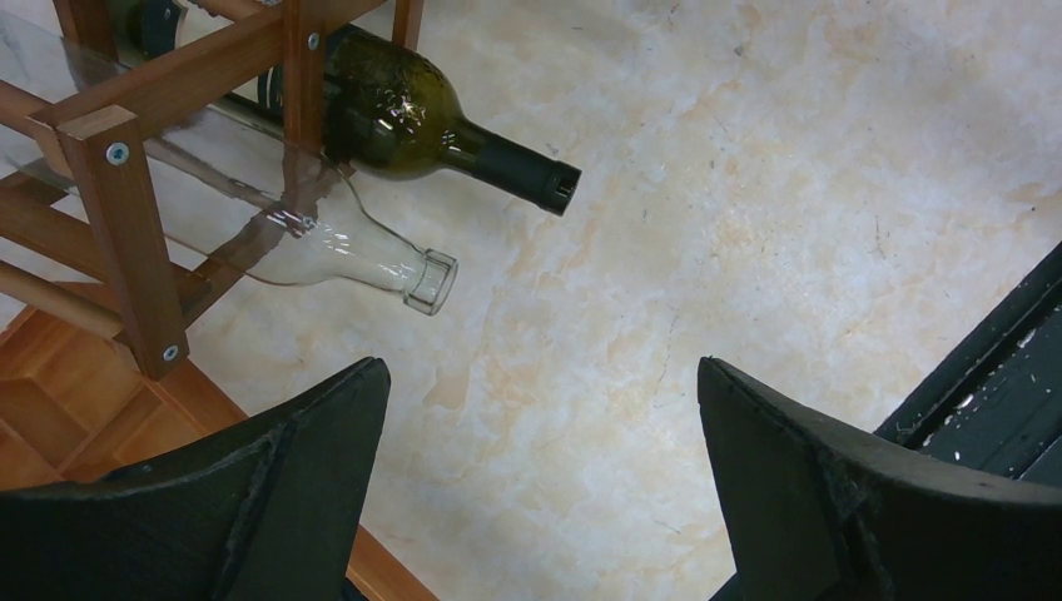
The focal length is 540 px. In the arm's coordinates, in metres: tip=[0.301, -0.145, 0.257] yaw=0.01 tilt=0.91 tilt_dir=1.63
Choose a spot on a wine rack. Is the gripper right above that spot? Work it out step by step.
Wine rack: at (90, 130)
Going straight down, the gripper lands at: (558, 341)
Offset right in the image: about -0.135 m
Offset up in the image: about 0.069 m
Image right, in the arm's axes = (cos(yaw), sin(yaw)) = (cos(0.01), sin(0.01)) = (1.000, 0.010)
Image up, in the arm's axes = (-sin(yaw), cos(yaw)) = (-0.010, 1.000)
Move = offset right * image right + offset up * image up = -0.135 * (1.000, 0.010) + 0.069 * (-0.010, 1.000) = (-0.136, 0.068) m
New position = tip + move = (0.301, -0.145) + (-0.136, 0.068) = (0.165, -0.077) m
Distance to move = sqrt((-0.136)^2 + 0.068^2) = 0.152 m
Lined up (within 0.02 m)? 0.152 >= 0.02, so no
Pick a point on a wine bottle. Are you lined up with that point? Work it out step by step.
Wine bottle: at (400, 132)
Going straight down, the gripper lands at: (558, 341)
Offset right in the image: about -0.086 m
Offset up in the image: about 0.117 m
Image right, in the arm's axes = (cos(yaw), sin(yaw)) = (cos(0.01), sin(0.01)) = (1.000, 0.010)
Image up, in the arm's axes = (-sin(yaw), cos(yaw)) = (-0.010, 1.000)
Move = offset right * image right + offset up * image up = -0.086 * (1.000, 0.010) + 0.117 * (-0.010, 1.000) = (-0.087, 0.116) m
New position = tip + move = (0.301, -0.145) + (-0.087, 0.116) = (0.214, -0.029) m
Distance to move = sqrt((-0.087)^2 + 0.116^2) = 0.145 m
Lined up (within 0.02 m)? 0.145 >= 0.02, so no
